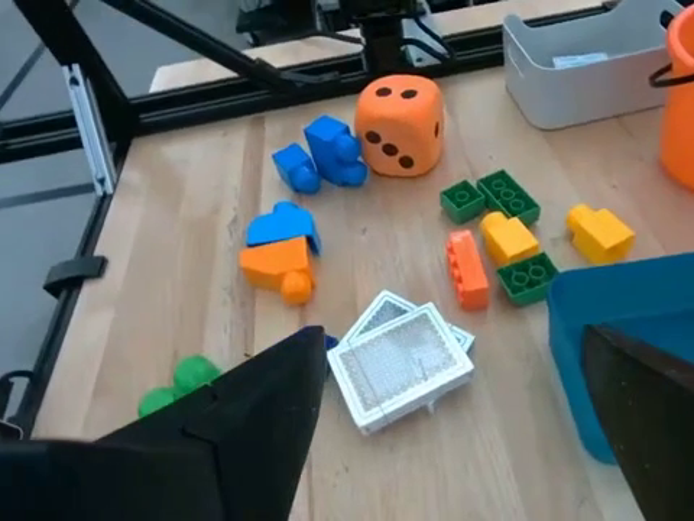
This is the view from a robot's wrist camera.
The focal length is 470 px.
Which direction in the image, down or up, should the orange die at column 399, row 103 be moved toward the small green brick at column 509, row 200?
down
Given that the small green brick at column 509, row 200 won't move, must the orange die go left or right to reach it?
right
